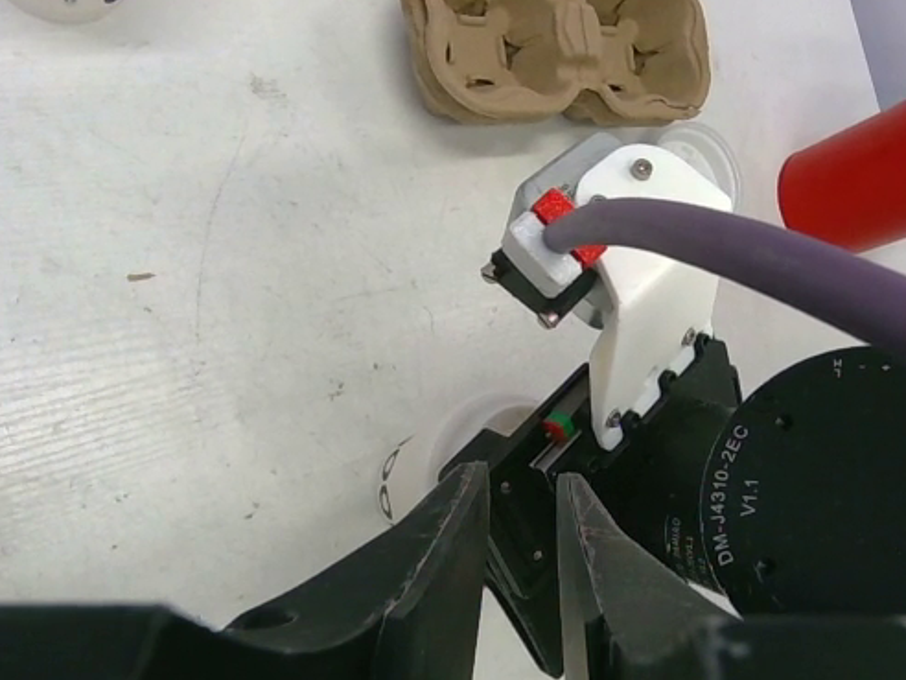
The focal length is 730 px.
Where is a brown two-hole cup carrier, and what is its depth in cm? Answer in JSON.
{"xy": [518, 37], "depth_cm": 45.4}
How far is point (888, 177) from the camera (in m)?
0.553
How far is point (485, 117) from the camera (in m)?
0.422
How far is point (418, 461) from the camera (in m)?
0.404
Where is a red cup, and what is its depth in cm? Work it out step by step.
Position in the image: (886, 181)
Endpoints: (861, 122), (899, 238)
Span in the image = sqrt((899 - 861)**2 + (238 - 122)**2) = 122 px
Actual span ~ 9.7 cm
Distance from the camera = focal length * actual span / span in the image = 730 * 9.7 / 122 = 58.0 cm
